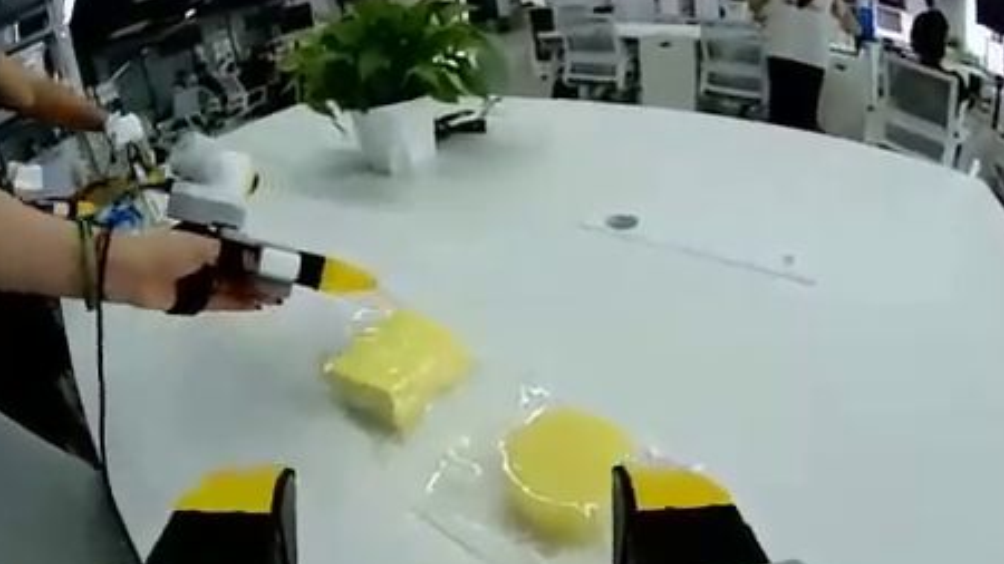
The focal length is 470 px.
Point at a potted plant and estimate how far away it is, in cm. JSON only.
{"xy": [384, 63], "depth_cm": 70.5}
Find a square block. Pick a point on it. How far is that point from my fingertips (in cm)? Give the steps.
Where the fingertips would meet: at (493, 458), depth ≈ 12.8 cm
Square block: at (396, 364), depth ≈ 34.6 cm
Forward = object depth - fingertip depth = 34.6 - 12.8 = 21.8 cm
Right of the fingertips ≈ -5.5 cm
Down from the fingertips ≈ 1.8 cm
Total distance = sqrt(forward^2 + right^2 + down^2) = sqrt(21.8^2 + (-5.5)^2 + 1.8^2) = 22.6 cm
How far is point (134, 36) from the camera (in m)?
4.31
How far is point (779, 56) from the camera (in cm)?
191.4
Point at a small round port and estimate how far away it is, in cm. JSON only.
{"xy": [623, 219], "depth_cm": 56.2}
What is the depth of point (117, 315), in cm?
57.1
